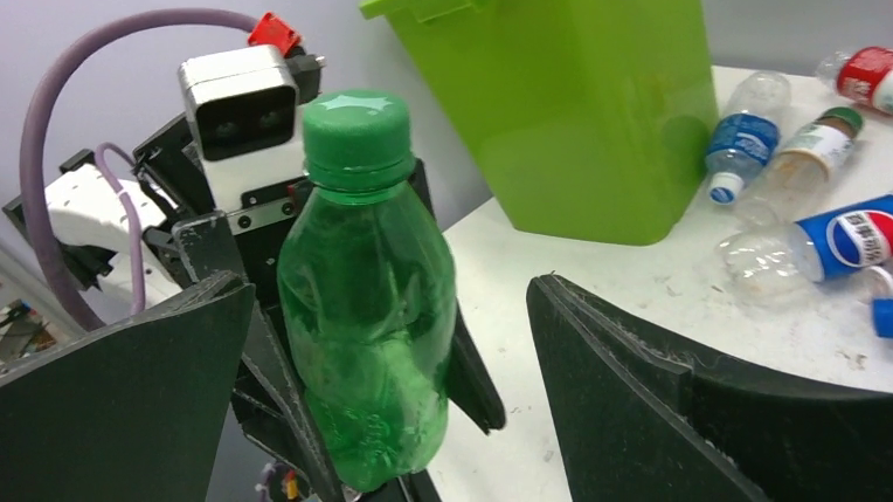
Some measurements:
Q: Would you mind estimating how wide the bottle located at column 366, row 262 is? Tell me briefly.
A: Something like 2.3 inches.
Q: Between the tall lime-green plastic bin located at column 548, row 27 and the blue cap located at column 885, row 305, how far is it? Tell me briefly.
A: Estimated: 13.5 inches.
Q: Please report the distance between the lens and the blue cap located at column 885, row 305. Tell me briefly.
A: Close to 14.9 inches.
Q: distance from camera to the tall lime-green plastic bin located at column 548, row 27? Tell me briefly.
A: About 18.1 inches.
